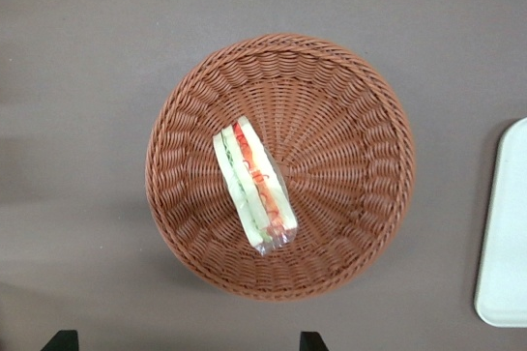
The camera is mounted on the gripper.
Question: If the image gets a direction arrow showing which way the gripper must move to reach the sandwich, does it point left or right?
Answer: Right

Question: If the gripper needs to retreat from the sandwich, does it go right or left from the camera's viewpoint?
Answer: Left

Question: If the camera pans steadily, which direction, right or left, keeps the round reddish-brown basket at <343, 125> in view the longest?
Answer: Right

